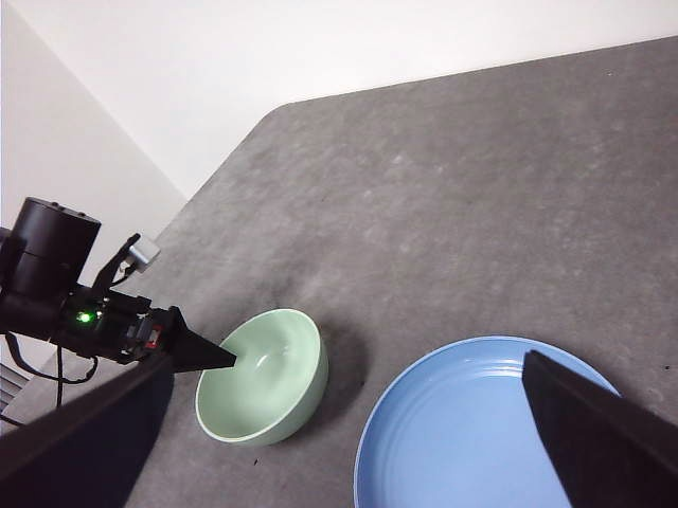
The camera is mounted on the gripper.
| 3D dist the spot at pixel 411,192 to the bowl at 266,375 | 0.292 meters |
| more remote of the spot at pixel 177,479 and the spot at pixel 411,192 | the spot at pixel 411,192 |
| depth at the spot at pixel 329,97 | 0.952 meters |
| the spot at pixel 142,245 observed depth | 0.453 meters |
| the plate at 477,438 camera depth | 0.368 meters |
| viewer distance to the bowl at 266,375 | 0.511 meters |
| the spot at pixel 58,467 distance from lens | 0.081 meters |
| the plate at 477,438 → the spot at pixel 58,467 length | 0.340 meters |
